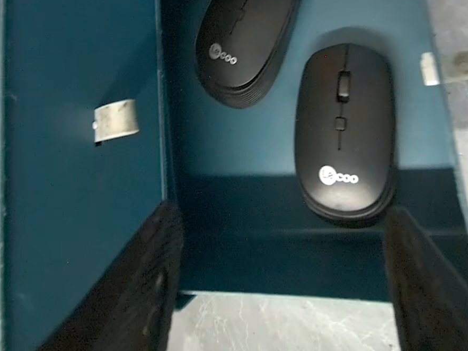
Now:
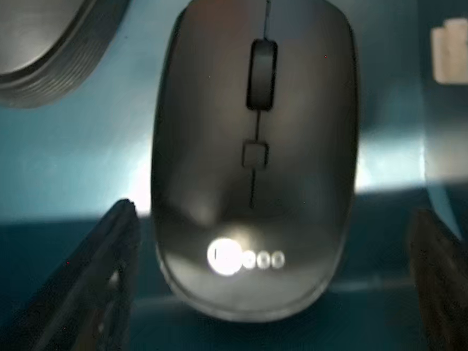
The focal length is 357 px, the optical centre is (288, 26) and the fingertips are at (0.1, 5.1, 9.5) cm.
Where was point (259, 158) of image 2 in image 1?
[342, 125]
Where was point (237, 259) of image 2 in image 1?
[334, 177]
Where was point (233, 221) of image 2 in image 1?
[331, 157]
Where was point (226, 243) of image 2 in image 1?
[328, 168]
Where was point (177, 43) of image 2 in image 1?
[305, 76]
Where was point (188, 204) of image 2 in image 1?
[310, 150]
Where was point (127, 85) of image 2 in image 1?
[282, 100]
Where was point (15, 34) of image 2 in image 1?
[244, 69]
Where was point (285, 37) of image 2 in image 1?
[355, 69]
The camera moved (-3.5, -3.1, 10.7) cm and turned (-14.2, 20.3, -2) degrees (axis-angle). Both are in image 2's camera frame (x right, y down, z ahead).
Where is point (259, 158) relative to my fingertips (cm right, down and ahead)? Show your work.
In image 1: (342, 125)
Lens distortion: small
Without the rotation = (342, 125) rotated by (14.2, -20.3, 2) degrees = (212, 33)
Parallax in y = 33 - 158 = -125 px
Pixels from centre = 33 - 26 = 7 px
Depth = (focal length * move down - pixels from centre * move ahead) / parallax = (357 * (-3.1) - 7 * 10.7) / (-125) = (-1106.7 - 74.9) / (-125) = -1181.6 / (-125) = 9.5 cm
Right of the camera: about -0.8 cm
Down from the camera: about 3.2 cm
From the fingertips = (right, down, depth) - fingertips = (-0.8, 3.2, 9.5) - (0.1, 5.1, 9.5) = (-0.9, -1.9, 0.0) cm
Would the fingertips close on that exact spot? maybe
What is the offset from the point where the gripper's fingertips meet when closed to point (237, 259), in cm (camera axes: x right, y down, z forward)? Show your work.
In image 1: (334, 177)
Lens distortion: small
Without the rotation = (334, 177) rotated by (14.2, -20.3, 2) degrees = (203, 81)
Parallax in y = 81 - 259 = -178 px
Pixels from centre = 81 - 26 = 55 px
Depth = (focal length * move down - pixels from centre * move ahead) / parallax = (357 * (-3.1) - 55 * 10.7) / (-178) = (-1106.7 - 588.5) / (-178) = -1695.2 / (-178) = 9.5 cm
Right of the camera: about -1.4 cm
Down from the camera: about 5.8 cm
From the fingertips = (right, down, depth) - fingertips = (-1.4, 5.8, 9.5) - (0.1, 5.1, 9.5) = (-1.5, 0.7, 0.0) cm
Would the fingertips close on that exact spot? yes
